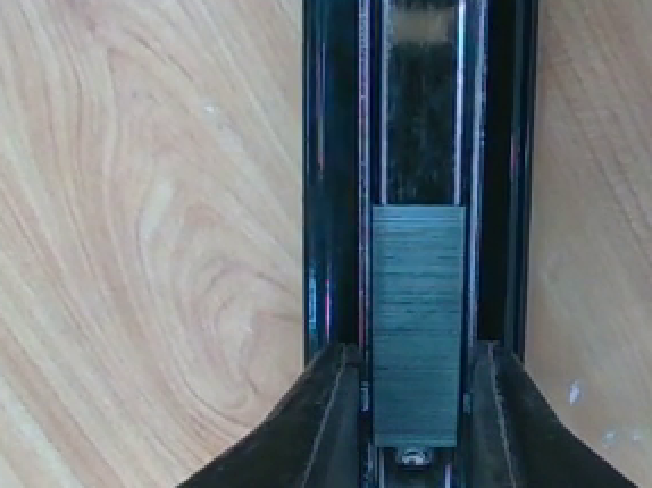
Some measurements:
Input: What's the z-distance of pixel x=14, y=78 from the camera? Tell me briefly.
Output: Roughly 6 in.
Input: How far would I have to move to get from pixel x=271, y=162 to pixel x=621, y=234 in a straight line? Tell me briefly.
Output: I'd say 2 in.
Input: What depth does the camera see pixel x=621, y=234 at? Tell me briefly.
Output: 6 in, roughly.
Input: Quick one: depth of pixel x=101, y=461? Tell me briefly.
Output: Roughly 7 in.
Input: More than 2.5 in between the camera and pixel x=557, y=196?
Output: yes
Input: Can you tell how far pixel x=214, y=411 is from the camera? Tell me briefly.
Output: Roughly 7 in.
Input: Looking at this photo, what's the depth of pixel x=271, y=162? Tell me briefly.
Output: Roughly 6 in.
